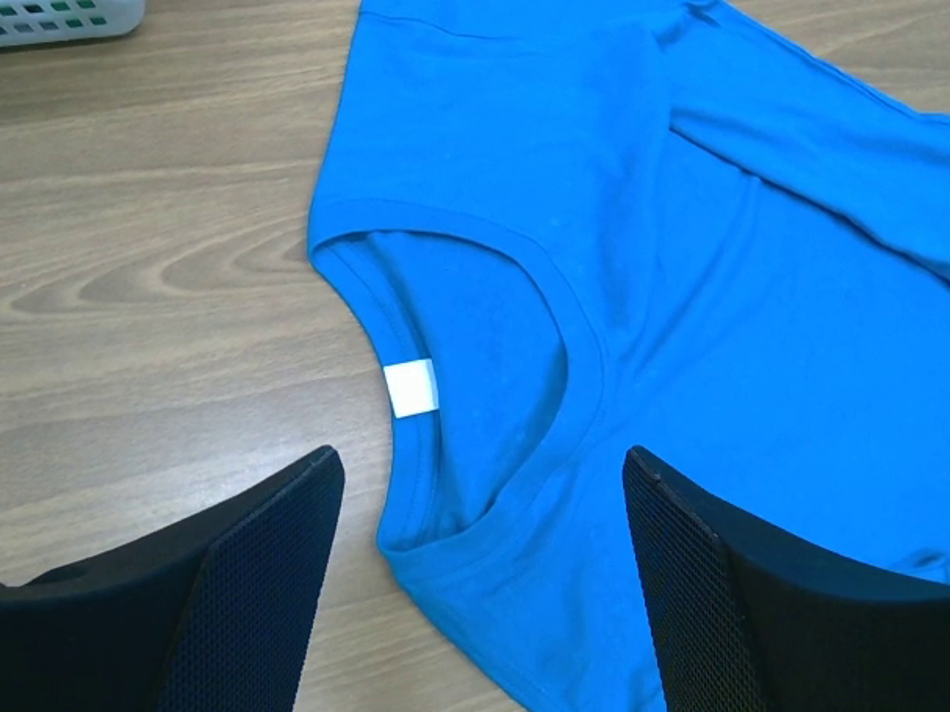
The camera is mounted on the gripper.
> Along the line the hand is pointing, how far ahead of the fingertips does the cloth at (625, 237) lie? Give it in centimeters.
About 19.3 centimeters.
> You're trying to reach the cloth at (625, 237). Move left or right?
Right.
